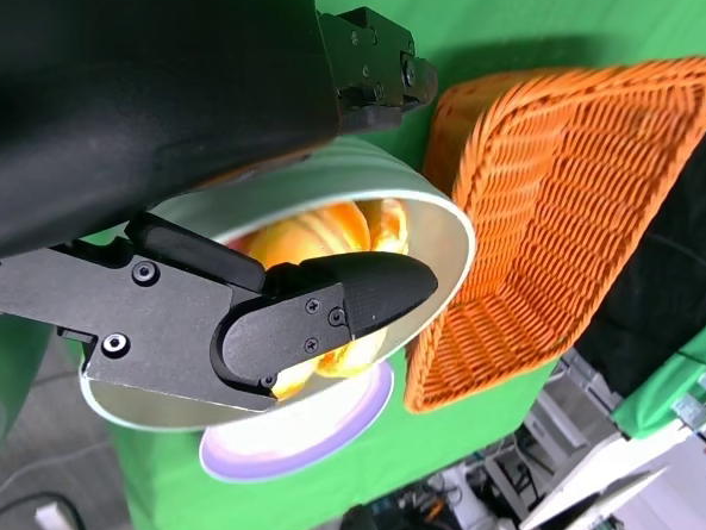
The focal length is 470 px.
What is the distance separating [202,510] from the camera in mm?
539

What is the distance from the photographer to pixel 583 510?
2404mm

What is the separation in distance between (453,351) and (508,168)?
171 mm

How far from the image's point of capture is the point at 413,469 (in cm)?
74.0

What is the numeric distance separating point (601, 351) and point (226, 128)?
3.621ft

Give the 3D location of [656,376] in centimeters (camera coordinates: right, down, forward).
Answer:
(59.0, 21.8, 89.8)

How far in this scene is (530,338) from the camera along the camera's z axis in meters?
0.452

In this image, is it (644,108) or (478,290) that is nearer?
(644,108)

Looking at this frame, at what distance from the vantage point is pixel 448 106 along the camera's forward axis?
29.7 cm

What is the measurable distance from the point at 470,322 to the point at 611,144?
0.195 m

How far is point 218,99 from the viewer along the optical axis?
7.8cm

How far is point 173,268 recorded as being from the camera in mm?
100

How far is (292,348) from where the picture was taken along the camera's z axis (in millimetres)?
125

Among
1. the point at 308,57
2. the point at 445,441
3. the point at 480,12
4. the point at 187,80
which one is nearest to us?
the point at 187,80

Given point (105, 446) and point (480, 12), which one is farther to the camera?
point (105, 446)

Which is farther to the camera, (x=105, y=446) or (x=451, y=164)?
(x=105, y=446)

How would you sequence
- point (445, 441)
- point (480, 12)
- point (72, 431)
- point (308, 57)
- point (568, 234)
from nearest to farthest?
point (308, 57), point (480, 12), point (568, 234), point (445, 441), point (72, 431)

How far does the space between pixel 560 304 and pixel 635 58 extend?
0.694 ft

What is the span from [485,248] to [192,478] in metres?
0.379

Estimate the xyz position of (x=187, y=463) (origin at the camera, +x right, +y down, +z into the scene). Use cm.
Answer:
(-16.7, 20.1, 46.5)

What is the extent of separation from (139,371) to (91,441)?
1628 mm

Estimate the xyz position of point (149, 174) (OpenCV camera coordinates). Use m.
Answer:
(-0.032, -0.014, 0.074)

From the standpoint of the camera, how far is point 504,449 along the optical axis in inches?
138.09
